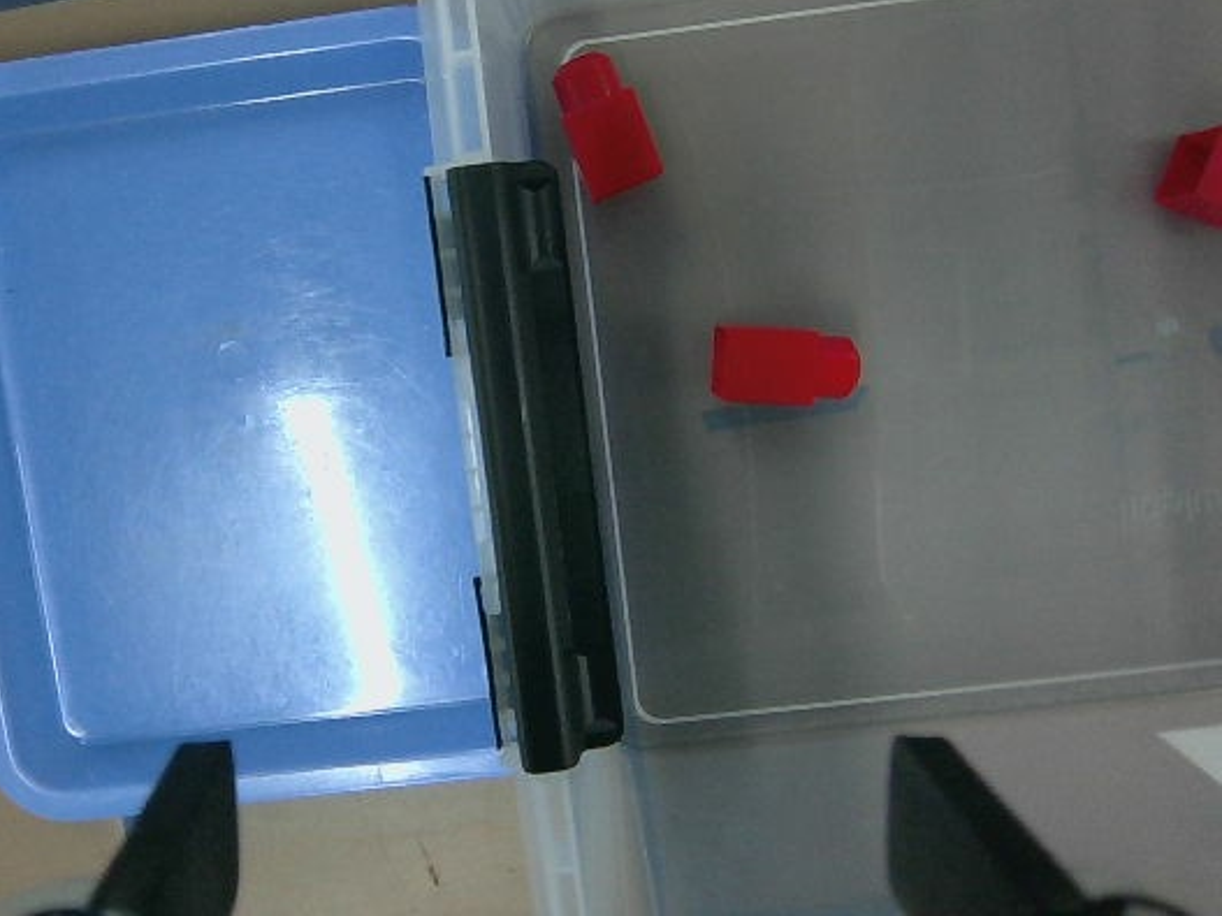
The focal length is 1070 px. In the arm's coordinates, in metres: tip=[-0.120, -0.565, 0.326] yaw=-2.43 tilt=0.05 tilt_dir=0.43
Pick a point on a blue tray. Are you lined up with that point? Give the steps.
Blue tray: at (163, 249)
Where the gripper would land: (554, 512)
Gap right in the picture ~ -0.173 m
Gap up in the picture ~ 0.081 m
Picture right, in the arm's axes = (cos(yaw), sin(yaw)) = (cos(-2.43), sin(-2.43)) = (-0.757, -0.653)
Picture up, in the arm's axes = (-sin(yaw), cos(yaw)) = (0.653, -0.757)
Move = gap right * picture right + gap up * picture up = -0.173 * (-0.757, -0.653) + 0.081 * (0.653, -0.757) = (0.184, 0.052) m
Target = tip + move = (-0.120, -0.565) + (0.184, 0.052) = (0.064, -0.513) m
Length of the move = sqrt(0.184**2 + 0.052**2) = 0.191 m
Lined up (within 0.02 m)? 0.191 >= 0.02, so no
